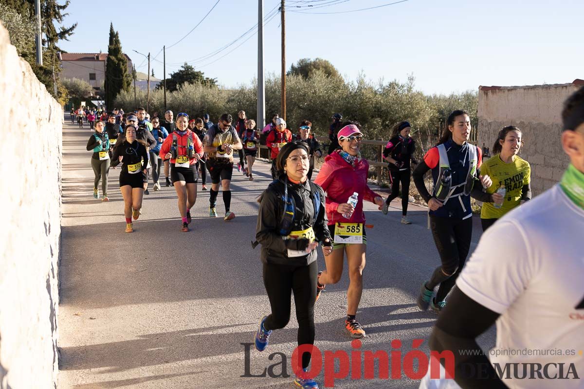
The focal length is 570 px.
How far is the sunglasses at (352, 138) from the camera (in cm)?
547.7
